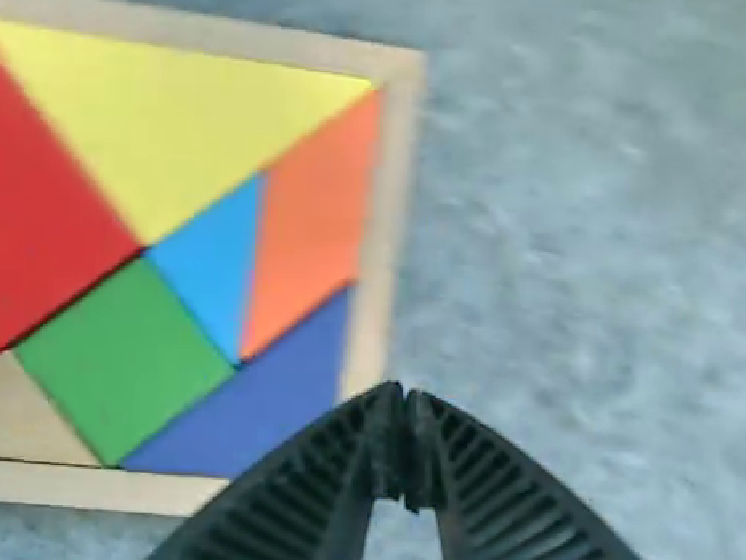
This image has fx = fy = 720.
Horizontally in the image, the red triangle seen at column 20, row 236 is, relative to the light blue triangle seen at column 204, row 260, to the left.
To place the yellow triangle seen at column 169, row 125 at the red triangle seen at column 20, row 236, the robot would have to move it horizontally to the left in the image.
Sliding the yellow triangle seen at column 169, row 125 over to the green square would move it in the image in this vertical direction: down.
Looking at the image, the light blue triangle seen at column 204, row 260 is positioned relative to the green square in this vertical direction: up.
